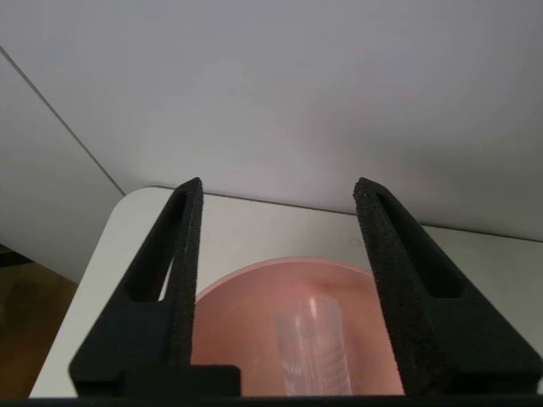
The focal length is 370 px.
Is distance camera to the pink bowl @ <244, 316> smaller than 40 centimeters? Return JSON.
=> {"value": true}
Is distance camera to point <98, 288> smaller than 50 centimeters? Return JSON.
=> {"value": true}
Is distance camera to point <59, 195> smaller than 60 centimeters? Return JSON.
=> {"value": true}
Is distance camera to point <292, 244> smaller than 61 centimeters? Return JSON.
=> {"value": true}
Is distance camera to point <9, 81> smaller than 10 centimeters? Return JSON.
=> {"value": false}
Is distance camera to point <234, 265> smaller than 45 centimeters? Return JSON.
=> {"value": true}
